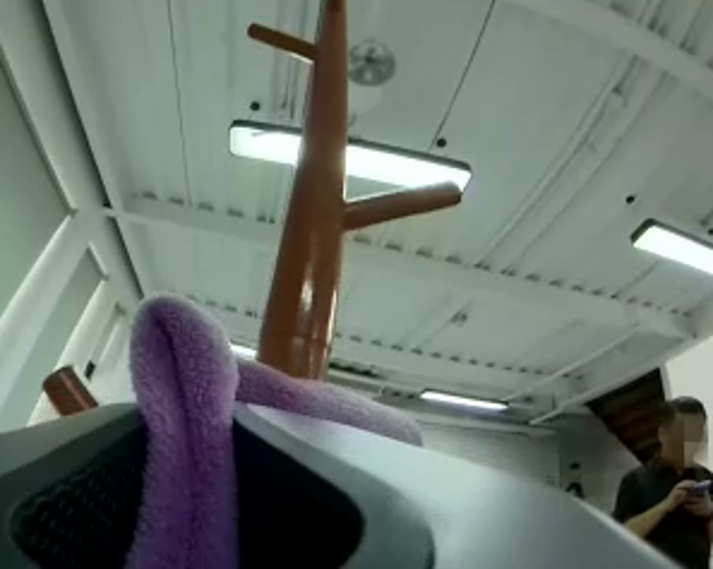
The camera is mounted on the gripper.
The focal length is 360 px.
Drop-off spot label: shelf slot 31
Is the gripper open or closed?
Can't tell from this view
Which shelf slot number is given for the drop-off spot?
The drop-off spot is shelf slot 31.
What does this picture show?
It is a view looking up at a white ceiling with long lights, with a brown wooden post with pegs, a purple fuzzy cloth over a grey object in front, and a person at the lower right.
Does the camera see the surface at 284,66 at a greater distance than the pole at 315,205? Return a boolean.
true
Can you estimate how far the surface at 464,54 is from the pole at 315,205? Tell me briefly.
Straight line: 1.75 m.
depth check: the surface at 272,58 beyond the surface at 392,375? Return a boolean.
false
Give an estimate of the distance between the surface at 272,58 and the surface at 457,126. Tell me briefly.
My estimate is 1.00 m.
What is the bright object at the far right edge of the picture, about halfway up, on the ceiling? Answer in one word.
Light
